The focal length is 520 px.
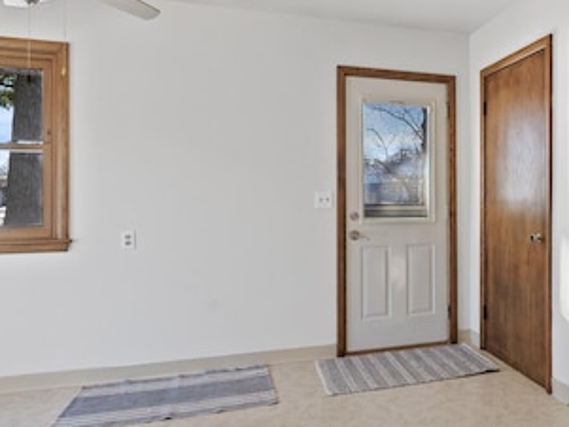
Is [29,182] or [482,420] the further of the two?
[29,182]

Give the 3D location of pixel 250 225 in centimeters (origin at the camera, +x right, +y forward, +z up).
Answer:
(-20, 380, -8)

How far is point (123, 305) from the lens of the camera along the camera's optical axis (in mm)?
3741

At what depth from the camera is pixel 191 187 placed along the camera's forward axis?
375 centimetres

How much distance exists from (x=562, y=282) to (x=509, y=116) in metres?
1.22

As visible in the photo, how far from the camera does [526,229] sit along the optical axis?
3.13 metres

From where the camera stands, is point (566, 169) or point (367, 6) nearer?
point (566, 169)

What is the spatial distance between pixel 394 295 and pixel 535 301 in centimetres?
116

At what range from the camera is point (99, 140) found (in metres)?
3.69

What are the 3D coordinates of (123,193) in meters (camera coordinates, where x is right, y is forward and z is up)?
(-0.99, 3.72, 0.14)

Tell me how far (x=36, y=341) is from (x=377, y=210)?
2350 mm

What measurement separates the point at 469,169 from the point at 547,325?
1.48m

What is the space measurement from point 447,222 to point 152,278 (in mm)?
2163

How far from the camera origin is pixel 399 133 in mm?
3915

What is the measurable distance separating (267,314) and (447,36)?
8.33 feet

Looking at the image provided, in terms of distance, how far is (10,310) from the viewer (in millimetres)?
3667

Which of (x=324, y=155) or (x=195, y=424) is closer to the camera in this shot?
(x=195, y=424)

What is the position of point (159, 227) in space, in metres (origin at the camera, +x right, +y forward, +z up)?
(-0.78, 3.75, -0.09)

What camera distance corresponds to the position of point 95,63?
3.68 m

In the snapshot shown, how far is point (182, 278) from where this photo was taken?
376 centimetres

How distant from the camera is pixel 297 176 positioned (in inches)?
151
